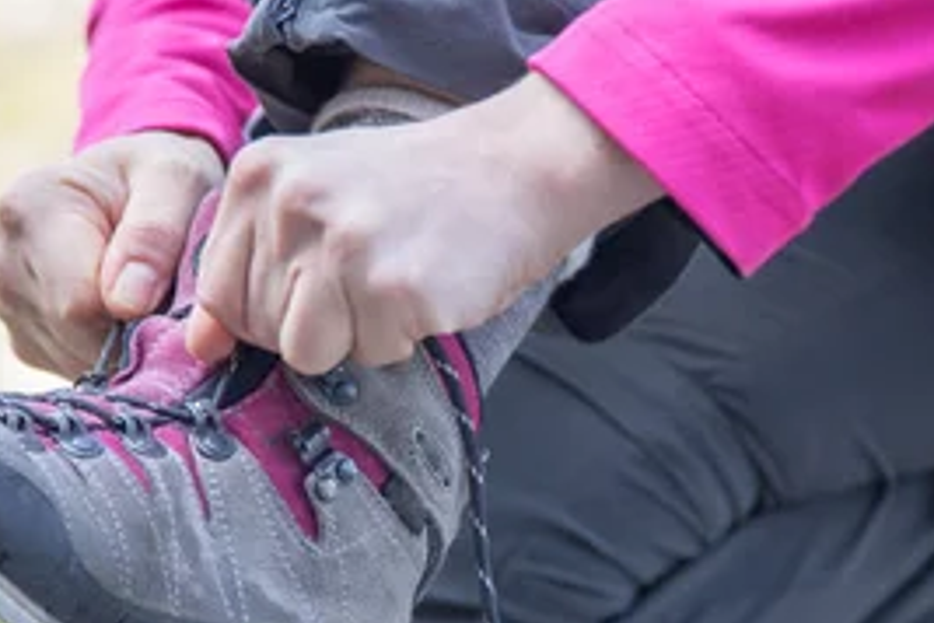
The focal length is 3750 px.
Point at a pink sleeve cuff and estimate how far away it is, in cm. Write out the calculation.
Location: (676, 138)
Opposite edges: (564, 33), (781, 243)
Span in pixels = √((781 − 564)² + (243 − 33)²) = 302 px
True span ≈ 10.3 cm
Distance = focal length × true span ÷ span in pixels = 3750 × 10.3 ÷ 302 = 127.9 cm
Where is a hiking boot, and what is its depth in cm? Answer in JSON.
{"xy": [113, 554], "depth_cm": 131.6}
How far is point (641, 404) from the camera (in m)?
1.74
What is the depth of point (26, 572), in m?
1.29
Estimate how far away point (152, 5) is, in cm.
161.4
